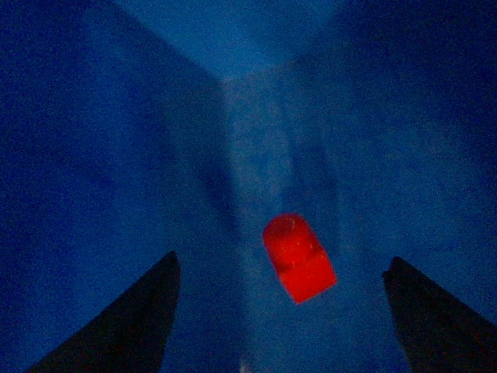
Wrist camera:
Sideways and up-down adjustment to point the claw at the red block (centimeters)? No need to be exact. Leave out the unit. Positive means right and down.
[2, 5]
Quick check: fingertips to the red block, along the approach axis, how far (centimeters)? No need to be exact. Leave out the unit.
5
